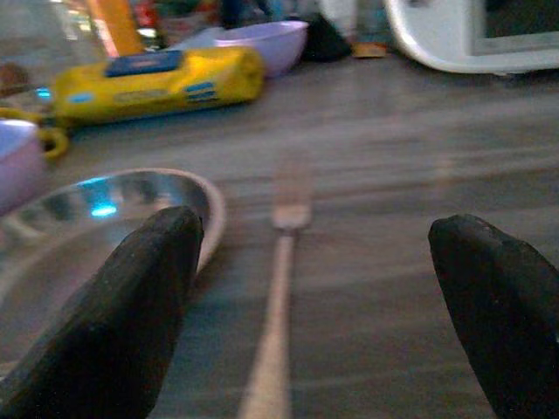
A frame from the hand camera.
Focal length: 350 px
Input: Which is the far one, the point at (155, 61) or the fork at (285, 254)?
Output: The point at (155, 61)
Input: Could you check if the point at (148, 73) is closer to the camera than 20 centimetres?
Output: No
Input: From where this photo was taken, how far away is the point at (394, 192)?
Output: About 24.1 centimetres
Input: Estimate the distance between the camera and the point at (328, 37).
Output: About 56.7 centimetres
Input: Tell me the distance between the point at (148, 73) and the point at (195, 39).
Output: About 18.9 centimetres
